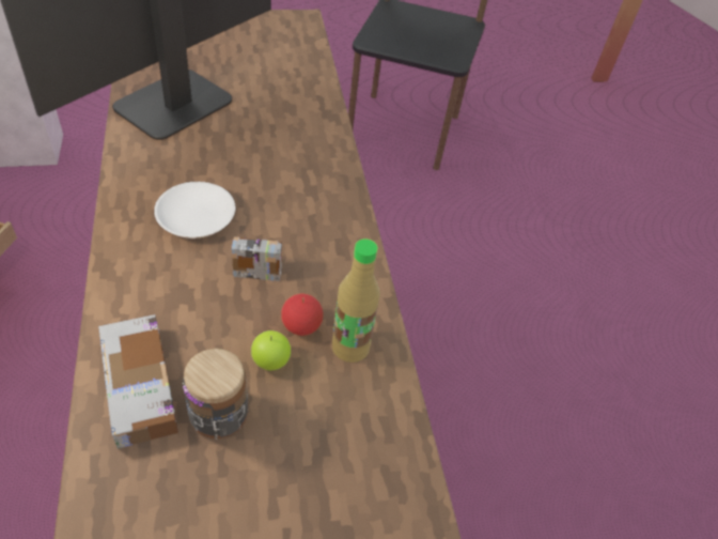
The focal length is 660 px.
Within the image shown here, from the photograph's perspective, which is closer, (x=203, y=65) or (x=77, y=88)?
(x=77, y=88)

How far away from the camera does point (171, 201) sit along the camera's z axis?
120.8 centimetres

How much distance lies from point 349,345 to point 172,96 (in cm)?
71.3

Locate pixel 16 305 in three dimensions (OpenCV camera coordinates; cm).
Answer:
(-110.0, 11.6, 207.3)

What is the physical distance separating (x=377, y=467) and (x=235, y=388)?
232 mm

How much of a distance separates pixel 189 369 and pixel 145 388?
0.10 m

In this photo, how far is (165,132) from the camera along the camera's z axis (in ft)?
4.42

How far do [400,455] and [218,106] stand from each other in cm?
86.3

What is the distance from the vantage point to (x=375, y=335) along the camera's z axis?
1073 mm

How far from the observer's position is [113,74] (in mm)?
1254

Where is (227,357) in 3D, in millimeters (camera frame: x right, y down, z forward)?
(-178, 119, 886)

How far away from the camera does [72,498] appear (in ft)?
2.78

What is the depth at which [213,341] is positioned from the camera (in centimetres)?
103.3

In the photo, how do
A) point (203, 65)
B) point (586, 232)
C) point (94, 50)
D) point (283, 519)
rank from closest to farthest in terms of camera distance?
1. point (283, 519)
2. point (94, 50)
3. point (203, 65)
4. point (586, 232)

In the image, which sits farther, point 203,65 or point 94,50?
point 203,65

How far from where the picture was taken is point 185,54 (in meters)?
1.33

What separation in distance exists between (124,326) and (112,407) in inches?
5.45

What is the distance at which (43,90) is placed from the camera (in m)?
1.15

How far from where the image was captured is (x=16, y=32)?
105.6 centimetres

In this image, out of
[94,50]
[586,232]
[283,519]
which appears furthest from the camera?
[586,232]

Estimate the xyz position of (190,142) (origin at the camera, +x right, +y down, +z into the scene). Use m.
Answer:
(-0.347, -0.261, 1.348)

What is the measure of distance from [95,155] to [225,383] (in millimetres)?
2022
